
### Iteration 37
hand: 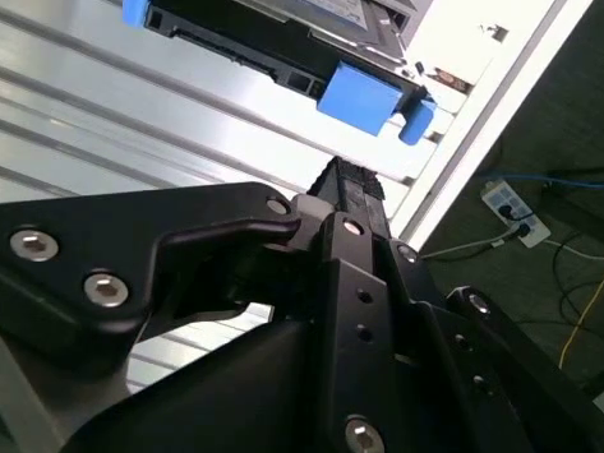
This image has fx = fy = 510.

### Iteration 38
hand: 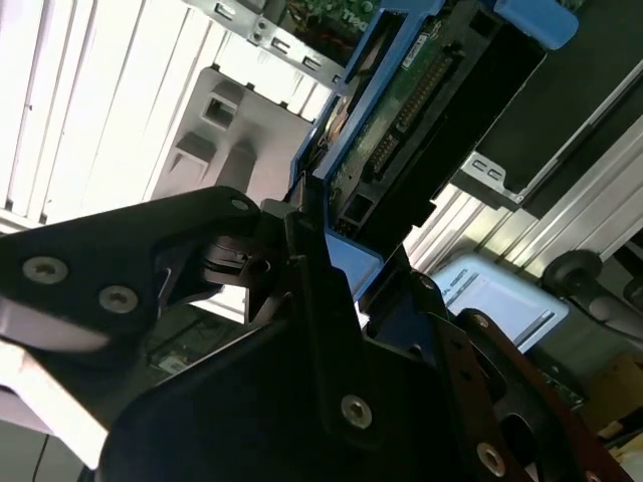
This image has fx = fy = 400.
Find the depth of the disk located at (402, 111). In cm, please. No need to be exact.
12 cm
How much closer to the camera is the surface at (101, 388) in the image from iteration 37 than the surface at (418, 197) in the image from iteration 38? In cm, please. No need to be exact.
6 cm
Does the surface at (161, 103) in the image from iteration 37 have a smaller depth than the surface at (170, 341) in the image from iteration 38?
yes
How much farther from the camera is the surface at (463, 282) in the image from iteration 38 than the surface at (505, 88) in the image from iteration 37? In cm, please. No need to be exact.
18 cm
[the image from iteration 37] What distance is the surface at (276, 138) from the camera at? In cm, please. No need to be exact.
37 cm
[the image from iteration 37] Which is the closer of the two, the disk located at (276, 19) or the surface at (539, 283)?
the disk located at (276, 19)
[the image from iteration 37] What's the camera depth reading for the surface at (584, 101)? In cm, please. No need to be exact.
117 cm
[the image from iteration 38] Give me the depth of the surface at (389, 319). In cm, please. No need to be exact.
13 cm
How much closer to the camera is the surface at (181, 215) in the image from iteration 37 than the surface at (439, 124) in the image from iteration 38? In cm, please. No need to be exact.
2 cm
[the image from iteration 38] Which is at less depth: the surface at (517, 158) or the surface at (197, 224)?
the surface at (197, 224)
